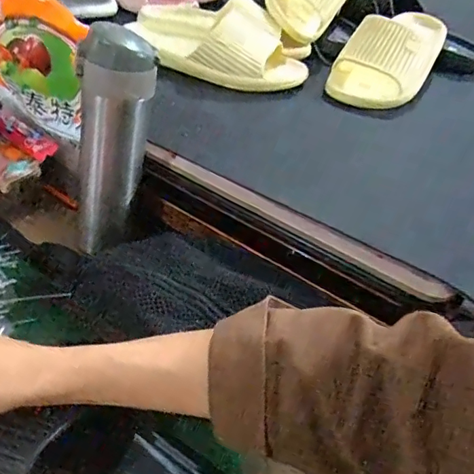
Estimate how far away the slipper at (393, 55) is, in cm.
67.5
